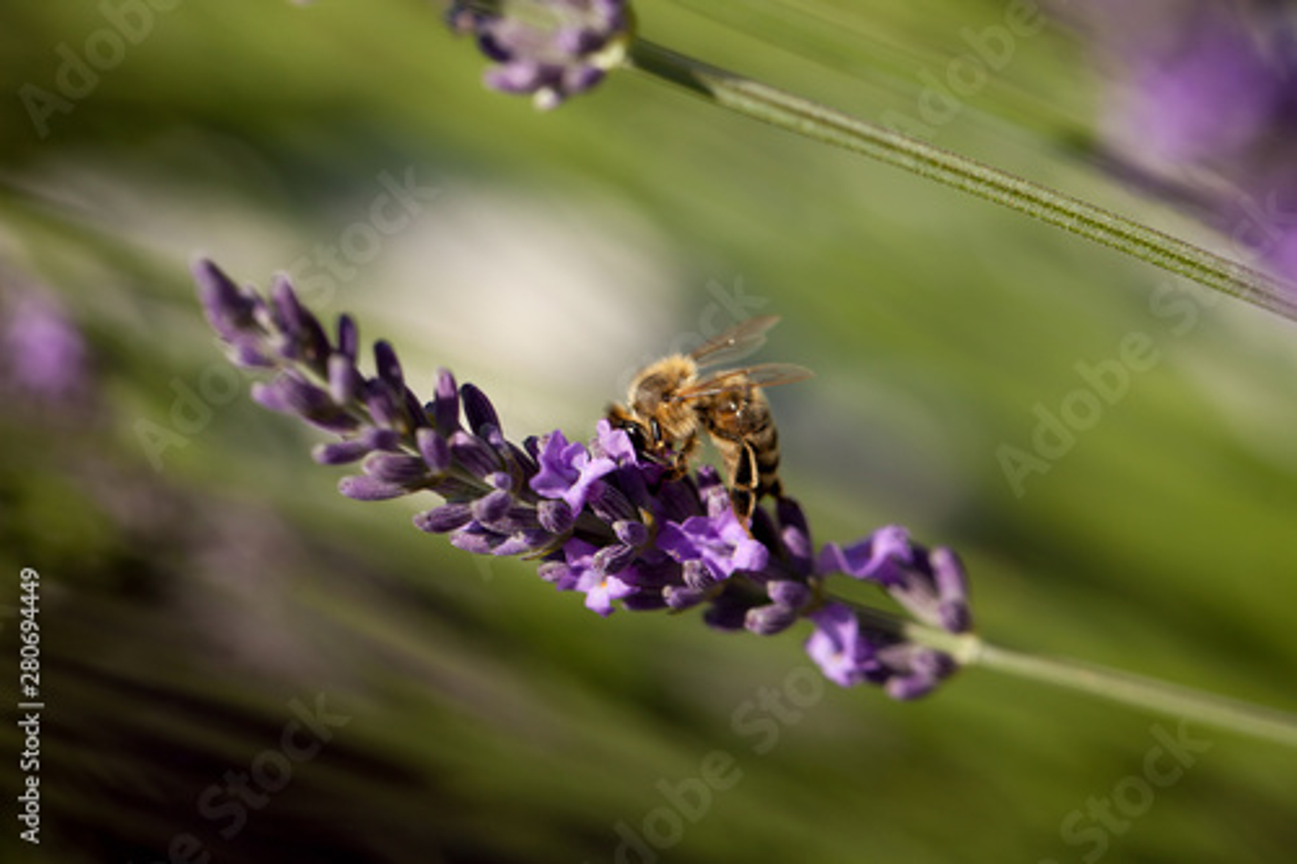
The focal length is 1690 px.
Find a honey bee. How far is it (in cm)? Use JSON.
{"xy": [712, 411], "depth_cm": 11.8}
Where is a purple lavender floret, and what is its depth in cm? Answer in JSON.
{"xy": [584, 499], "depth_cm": 10.4}
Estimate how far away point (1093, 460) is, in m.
0.161
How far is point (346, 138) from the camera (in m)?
0.169
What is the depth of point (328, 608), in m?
0.143
